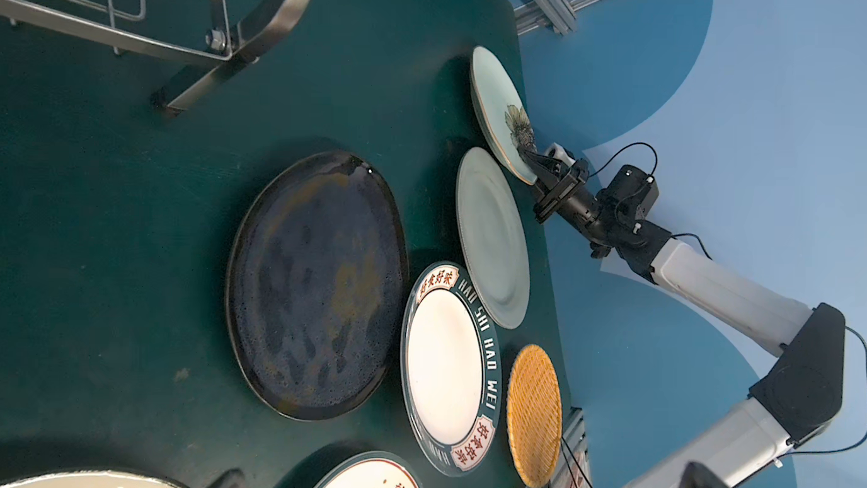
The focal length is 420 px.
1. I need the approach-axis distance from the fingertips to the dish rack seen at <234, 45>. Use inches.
6.3 in.
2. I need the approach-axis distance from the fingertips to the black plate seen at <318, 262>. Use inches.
8.6 in.
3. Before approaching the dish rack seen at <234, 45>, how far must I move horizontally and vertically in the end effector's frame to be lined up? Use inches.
4.2 in to the left, then 3.0 in up.
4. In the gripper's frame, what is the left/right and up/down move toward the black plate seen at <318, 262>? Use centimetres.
10.6 cm to the left, then 7.0 cm down.
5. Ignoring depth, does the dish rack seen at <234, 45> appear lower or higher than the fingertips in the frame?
Higher.
